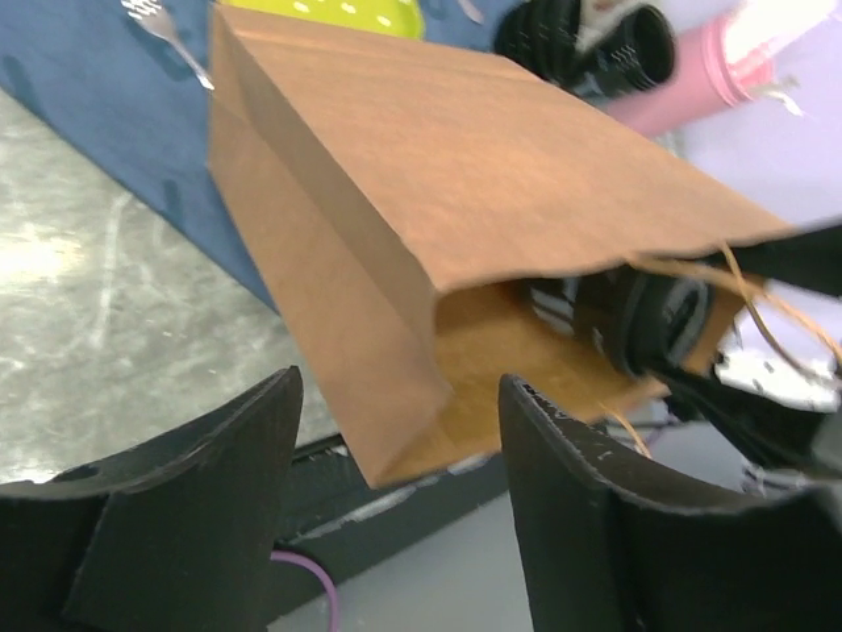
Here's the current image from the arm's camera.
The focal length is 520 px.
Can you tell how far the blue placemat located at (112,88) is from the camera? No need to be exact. That's 15 inches.
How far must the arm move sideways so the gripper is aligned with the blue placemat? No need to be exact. Approximately 9 inches to the left.
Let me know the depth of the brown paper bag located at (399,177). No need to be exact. Roughly 8 inches.
